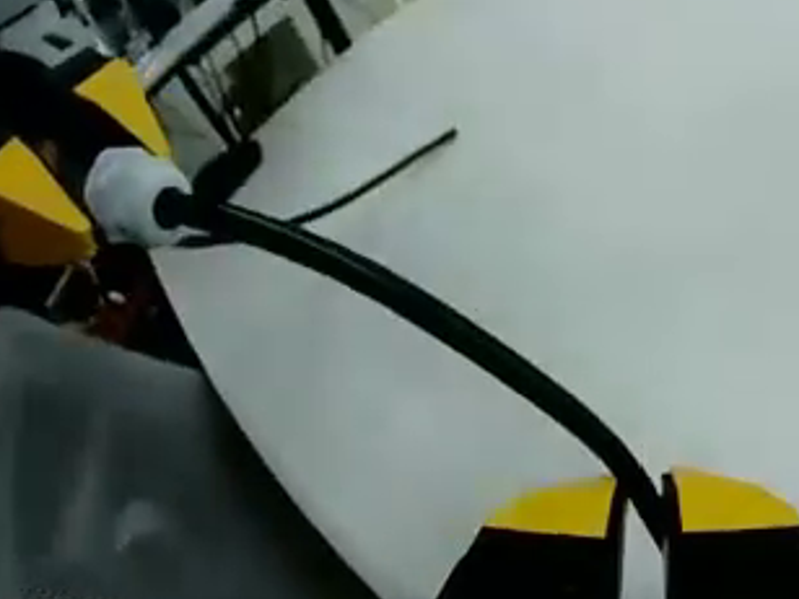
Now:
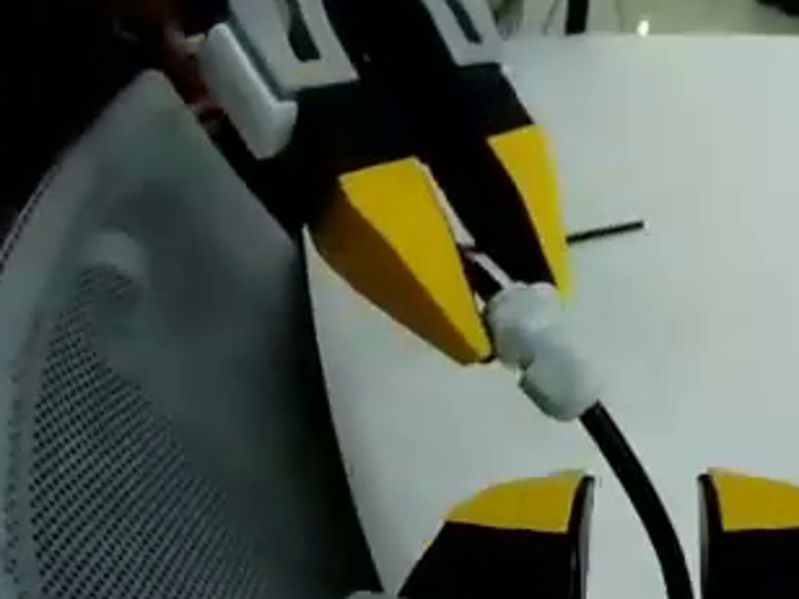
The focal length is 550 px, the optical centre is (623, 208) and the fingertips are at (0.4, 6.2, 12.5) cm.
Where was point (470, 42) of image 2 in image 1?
[63, 50]
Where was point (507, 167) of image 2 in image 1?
[91, 97]
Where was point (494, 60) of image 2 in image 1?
[87, 43]
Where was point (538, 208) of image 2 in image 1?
[122, 109]
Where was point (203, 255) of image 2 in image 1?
[122, 428]
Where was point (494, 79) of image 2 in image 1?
[87, 51]
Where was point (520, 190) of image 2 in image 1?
[102, 105]
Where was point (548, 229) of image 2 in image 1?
[140, 120]
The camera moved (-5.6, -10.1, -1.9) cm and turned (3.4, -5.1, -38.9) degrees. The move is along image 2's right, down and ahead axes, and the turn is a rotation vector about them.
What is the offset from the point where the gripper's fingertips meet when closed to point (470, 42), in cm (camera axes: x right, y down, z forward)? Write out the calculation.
Same point in image 1: (63, 50)
Lens distortion: too large to triangulate
Depth ≈ 13.9 cm
Right of the camera ≈ -4.1 cm
Down from the camera ≈ -4.5 cm
Offset = (right, down, depth) - fingertips = (-4.1, -4.5, 13.9) - (0.4, 6.2, 12.5) = (-4.5, -10.7, 1.4) cm
Would the fingertips close on that exact spot? no
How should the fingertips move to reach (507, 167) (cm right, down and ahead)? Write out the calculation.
Same point in image 1: (91, 97)
Lens distortion: too large to triangulate
Depth ≈ 13.2 cm
Right of the camera = (x - centre x) * depth / focal length = (507 - 623) * 13.2 / 550 = -2.8 cm
Down from the camera = (y - centre y) * depth / focal length = (167 - 208) * 13.2 / 550 = -1.0 cm
Offset = (right, down, depth) - fingertips = (-2.8, -1.0, 13.2) - (0.4, 6.2, 12.5) = (-3.2, -7.2, 0.7) cm
Would the fingertips close on that exact spot? no
